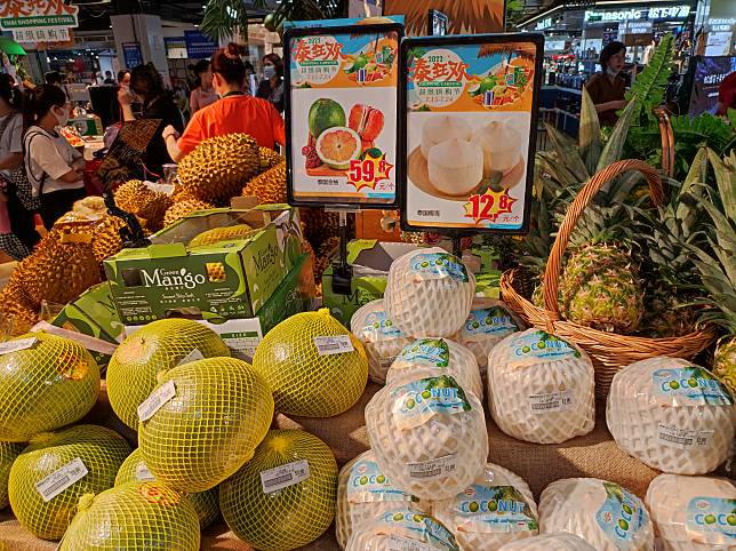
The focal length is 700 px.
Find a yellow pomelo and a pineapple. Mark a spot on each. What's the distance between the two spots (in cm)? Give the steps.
Yellow pomelo: pixel (206, 423), depth ≈ 96.5 cm
Pineapple: pixel (721, 264), depth ≈ 113.3 cm
Difference in the image plane ≈ 83.2 cm
Depth difference = 113.3 - 96.5 = 16.8 cm
Total distance = sqrt(difference in the image plane^2 + depth difference^2) = sqrt(83.2^2 + 16.8^2) = 84.9 cm
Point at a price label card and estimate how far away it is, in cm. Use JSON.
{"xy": [469, 132], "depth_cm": 121.7}
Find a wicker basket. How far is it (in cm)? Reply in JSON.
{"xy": [588, 336], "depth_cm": 111.1}
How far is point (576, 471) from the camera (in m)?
1.05
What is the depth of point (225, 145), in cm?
173.3
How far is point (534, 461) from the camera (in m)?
1.07
